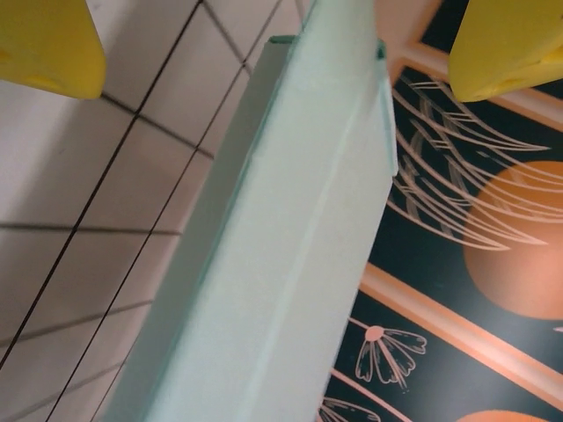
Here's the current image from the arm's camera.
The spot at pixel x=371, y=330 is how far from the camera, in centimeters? 53.4 cm
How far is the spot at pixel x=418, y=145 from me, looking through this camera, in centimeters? 54.5 cm
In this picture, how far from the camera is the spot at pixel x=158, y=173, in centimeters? 32.3 cm
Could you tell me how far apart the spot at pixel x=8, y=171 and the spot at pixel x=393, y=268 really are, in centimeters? 48.5 cm
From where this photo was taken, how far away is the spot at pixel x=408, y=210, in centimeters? 53.9 cm
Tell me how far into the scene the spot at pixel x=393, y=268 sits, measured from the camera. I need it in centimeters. 53.6 cm
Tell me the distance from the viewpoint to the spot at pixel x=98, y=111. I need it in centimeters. 22.9 cm
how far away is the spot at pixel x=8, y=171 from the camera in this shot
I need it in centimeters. 19.6 cm
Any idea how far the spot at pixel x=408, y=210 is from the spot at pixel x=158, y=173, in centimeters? 37.9 cm
